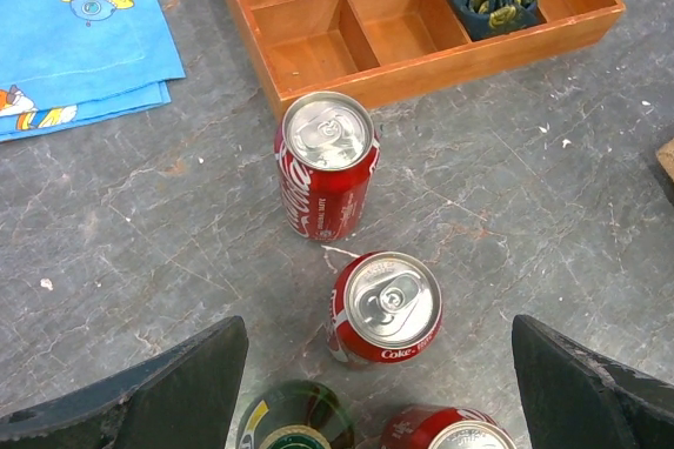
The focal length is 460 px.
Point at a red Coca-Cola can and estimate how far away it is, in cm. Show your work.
Location: (325, 141)
Endpoints: (274, 151), (368, 178)
Size in the image = √((368 - 274)² + (178 - 151)²) = 98 px
Physical size ≈ 5.8 cm
Distance = focal length · physical size / size in the image = 460 · 5.8 / 98 = 27.2 cm
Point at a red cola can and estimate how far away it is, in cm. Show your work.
Location: (385, 301)
Endpoints: (328, 314), (441, 300)
Size in the image = √((441 - 328)² + (314 - 300)²) = 114 px
Physical size ≈ 6.3 cm
Distance = focal length · physical size / size in the image = 460 · 6.3 / 114 = 25.4 cm
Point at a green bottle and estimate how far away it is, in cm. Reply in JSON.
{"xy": [297, 435], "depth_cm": 15.8}
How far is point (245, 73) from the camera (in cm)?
40.1
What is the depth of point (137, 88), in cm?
37.6
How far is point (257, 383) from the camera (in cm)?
33.3
